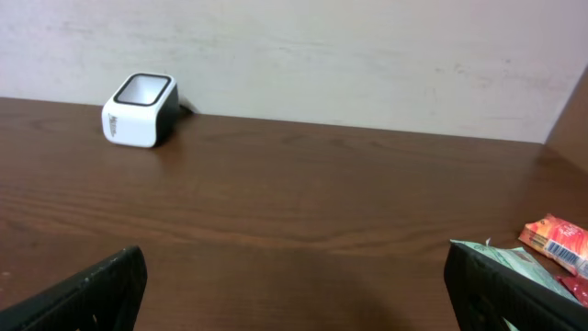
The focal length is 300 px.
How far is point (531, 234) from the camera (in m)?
0.356
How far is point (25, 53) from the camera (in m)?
0.561
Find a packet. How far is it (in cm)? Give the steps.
Position in the image: (558, 238)
Endpoints: (552, 257), (574, 224)
Size in pixels = √((574 - 552)² + (257 - 224)²) = 40 px
Physical size ≈ 4.8 cm
Depth = focal length × physical size / size in pixels = 300 × 4.8 / 40 = 36.0 cm
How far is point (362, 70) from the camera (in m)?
0.570
